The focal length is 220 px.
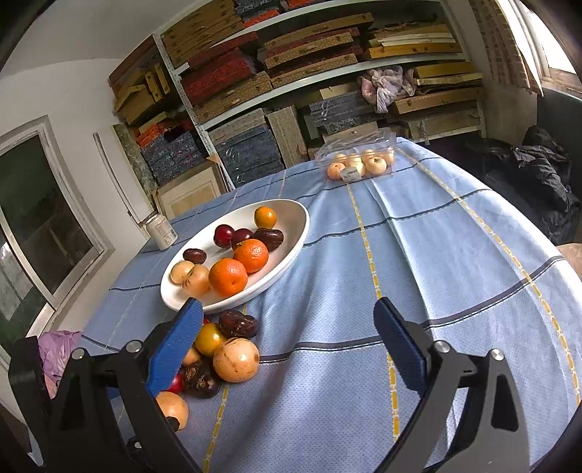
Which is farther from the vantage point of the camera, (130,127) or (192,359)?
(130,127)

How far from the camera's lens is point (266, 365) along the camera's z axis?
18.5 centimetres

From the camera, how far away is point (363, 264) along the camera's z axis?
0.793 ft

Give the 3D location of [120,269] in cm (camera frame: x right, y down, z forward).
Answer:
(-112.5, 20.1, 119.2)

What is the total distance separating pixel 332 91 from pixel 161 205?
1.446 m

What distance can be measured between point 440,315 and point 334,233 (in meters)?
0.188

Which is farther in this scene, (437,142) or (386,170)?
(437,142)

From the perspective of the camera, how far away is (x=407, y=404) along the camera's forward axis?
4.29 inches

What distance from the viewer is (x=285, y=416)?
0.130m

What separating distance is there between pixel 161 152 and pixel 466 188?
6.021ft

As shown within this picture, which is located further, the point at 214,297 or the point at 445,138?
the point at 445,138

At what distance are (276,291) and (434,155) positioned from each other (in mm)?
424

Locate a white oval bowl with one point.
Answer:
(291, 247)

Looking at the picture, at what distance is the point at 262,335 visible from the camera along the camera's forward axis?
216 mm

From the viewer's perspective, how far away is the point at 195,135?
1.367 meters

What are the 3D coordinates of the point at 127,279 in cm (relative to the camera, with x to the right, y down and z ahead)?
(-43.4, 10.7, 48.6)

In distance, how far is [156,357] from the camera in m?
0.063

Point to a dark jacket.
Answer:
[538,174]

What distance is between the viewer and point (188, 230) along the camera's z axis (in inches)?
23.07
